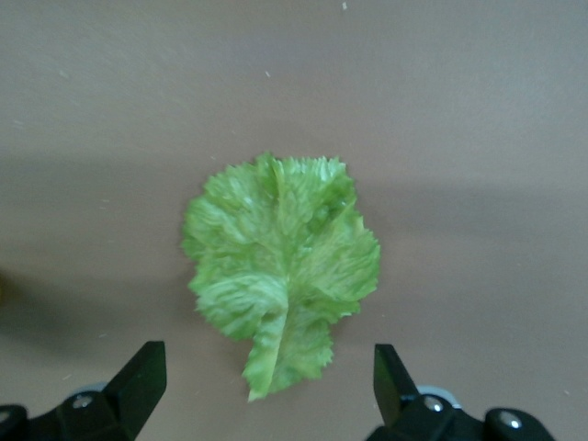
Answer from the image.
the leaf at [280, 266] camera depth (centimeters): 22.1
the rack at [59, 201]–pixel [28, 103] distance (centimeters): Rack not found
